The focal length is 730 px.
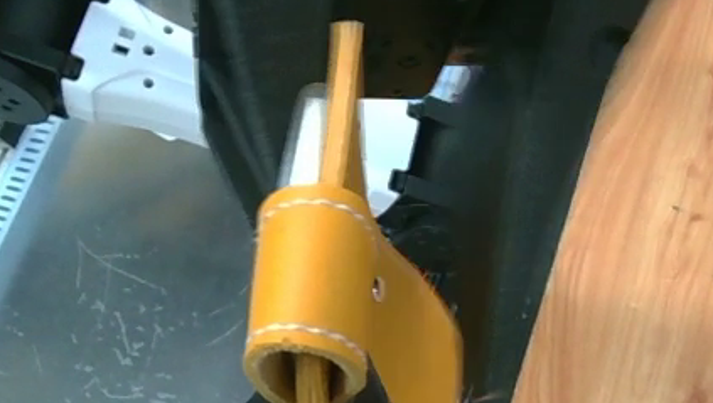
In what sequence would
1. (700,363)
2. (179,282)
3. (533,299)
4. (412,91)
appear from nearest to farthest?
(533,299) → (412,91) → (700,363) → (179,282)

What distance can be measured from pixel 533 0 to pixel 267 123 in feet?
0.180

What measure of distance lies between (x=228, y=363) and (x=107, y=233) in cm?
18.2

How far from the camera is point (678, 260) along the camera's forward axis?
0.508m

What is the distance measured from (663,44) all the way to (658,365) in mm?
259

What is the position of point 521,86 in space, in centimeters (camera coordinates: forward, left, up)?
(14.0, -3.2, 2.2)

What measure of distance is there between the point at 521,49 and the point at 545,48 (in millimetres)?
10

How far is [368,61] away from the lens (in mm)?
175

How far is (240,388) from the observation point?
55.5cm

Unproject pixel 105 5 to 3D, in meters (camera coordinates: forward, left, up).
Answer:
(0.400, 0.135, 0.104)

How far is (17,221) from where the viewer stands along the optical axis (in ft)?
2.278

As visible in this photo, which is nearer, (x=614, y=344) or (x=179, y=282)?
(x=614, y=344)

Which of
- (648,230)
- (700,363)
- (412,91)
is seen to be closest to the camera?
(412,91)

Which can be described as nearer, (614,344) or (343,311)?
(343,311)

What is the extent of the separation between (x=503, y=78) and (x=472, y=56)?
22mm

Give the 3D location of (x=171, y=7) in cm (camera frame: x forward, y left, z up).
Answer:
(75.6, 18.8, 19.5)

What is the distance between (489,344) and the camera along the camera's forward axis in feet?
0.506

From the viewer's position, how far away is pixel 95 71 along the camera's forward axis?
38.8cm

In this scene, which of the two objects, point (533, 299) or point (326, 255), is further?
point (533, 299)

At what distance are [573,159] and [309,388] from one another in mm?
77

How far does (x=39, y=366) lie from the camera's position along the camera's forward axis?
618mm

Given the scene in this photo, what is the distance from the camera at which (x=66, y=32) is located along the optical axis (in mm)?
390

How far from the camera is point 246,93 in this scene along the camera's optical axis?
0.418 feet
